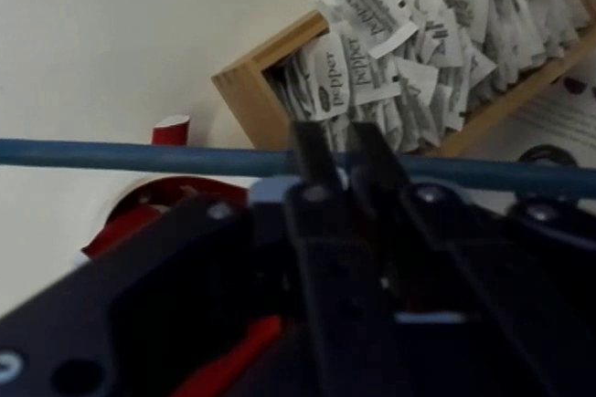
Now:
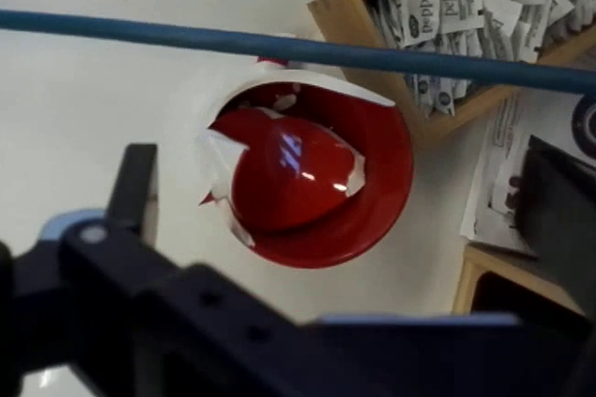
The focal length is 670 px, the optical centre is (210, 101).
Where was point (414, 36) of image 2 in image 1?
[326, 110]
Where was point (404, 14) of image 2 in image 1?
[313, 85]
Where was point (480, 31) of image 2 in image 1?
[397, 99]
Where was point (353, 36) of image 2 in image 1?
[259, 112]
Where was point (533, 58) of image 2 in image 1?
[459, 126]
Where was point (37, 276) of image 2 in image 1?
on the gripper
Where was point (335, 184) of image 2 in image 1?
hidden
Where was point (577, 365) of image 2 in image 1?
on the gripper
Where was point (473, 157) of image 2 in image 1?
hidden
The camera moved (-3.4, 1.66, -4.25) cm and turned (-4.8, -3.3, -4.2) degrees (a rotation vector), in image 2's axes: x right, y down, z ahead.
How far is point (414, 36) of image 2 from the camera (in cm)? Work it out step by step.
In image 1: (326, 110)
Lens distortion: small
Corrected for the turn = (326, 110) rotated by (4.8, 3.3, 4.2) degrees = (368, 64)
Disparity in x = 368 - 414 = -46 px
Pixels from centre = 368 - 210 = 158 px
Depth = (focal length * move right - pixels from centre * move ahead) / disparity = (670 * (-3.4) - 158 * (-4.25)) / (-46) = (-2278 - (-671.5)) / (-46) = -1606.5 / (-46) = 34.9 cm
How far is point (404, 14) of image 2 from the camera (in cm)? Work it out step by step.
In image 1: (313, 85)
Lens distortion: small
Corrected for the turn = (313, 85) rotated by (4.8, 3.3, 4.2) degrees = (357, 37)
Disparity in x = 357 - 404 = -47 px
Pixels from centre = 357 - 210 = 147 px
Depth = (focal length * move right - pixels from centre * move ahead) / disparity = (670 * (-3.4) - 147 * (-4.25)) / (-47) = (-2278 - (-624.75)) / (-47) = -1653.25 / (-47) = 35.2 cm
